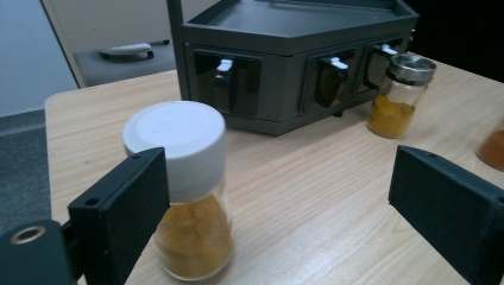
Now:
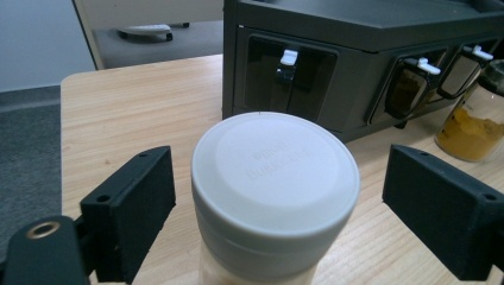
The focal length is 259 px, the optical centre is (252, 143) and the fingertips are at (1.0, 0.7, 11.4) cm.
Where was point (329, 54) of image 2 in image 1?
[255, 60]
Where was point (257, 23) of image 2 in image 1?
[198, 40]
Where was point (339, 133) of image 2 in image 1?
[276, 123]
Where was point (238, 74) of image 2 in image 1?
[190, 82]
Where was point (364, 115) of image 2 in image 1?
[297, 107]
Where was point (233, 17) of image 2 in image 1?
[179, 37]
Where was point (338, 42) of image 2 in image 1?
[259, 50]
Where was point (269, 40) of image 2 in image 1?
[208, 53]
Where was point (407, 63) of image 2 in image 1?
[323, 62]
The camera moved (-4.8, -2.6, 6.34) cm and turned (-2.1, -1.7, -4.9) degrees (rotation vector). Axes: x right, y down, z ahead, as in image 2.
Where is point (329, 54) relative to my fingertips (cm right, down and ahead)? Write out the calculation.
Match in image 1: (255, 60)
Lens distortion: small
Corrected for the turn = (255, 60) rotated by (2.1, 1.7, 4.9) degrees = (270, 50)
Parallax in x = 270 − 329 = -59 px
Pixels from centre = 270 − 252 = 18 px
Depth = (focal length × move right − pixels from centre × move ahead) ÷ parallax = (259 × (-4.8) − 18 × 6.34) ÷ (-59) = (-1243.2 − 114.12) ÷ (-59) = -1357.32 ÷ (-59) = 23.0 cm
Right of the camera = (x − centre x) × depth ÷ focal length = (329 − 252) × 23.0 ÷ 259 = 6.8 cm
Down from the camera = (y − centre y) × depth ÷ focal length = (54 − 143) × 23.0 ÷ 259 = -7.9 cm
Offset = (right, down, depth) − fingertips = (6.8, -7.9, 23.0) − (1.0, 0.7, 11.4) = (5.8, -8.6, 11.6) cm
Between the fingers? no
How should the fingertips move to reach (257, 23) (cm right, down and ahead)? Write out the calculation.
Match in image 1: (198, 40)
Lens distortion: small
Corrected for the turn = (198, 40) rotated by (2.1, 1.7, 4.9) degrees = (215, 25)
Parallax in x = 215 − 257 = -42 px
Pixels from centre = 215 − 252 = -37 px
Depth = (focal length × move right − pixels from centre × move ahead) ÷ parallax = (259 × (-4.8) − (-37) × 6.34) ÷ (-42) = (-1243.2 − (-234.58)) ÷ (-42) = -1008.62 ÷ (-42) = 24.0 cm
Right of the camera = (x − centre x) × depth ÷ focal length = (257 − 252) × 24.0 ÷ 259 = 0.5 cm
Down from the camera = (y − centre y) × depth ÷ focal length = (23 − 143) × 24.0 ÷ 259 = -11.1 cm
Offset = (right, down, depth) − fingertips = (0.5, -11.1, 24.0) − (1.0, 0.7, 11.4) = (-0.5, -11.8, 12.6) cm
Between the fingers? no
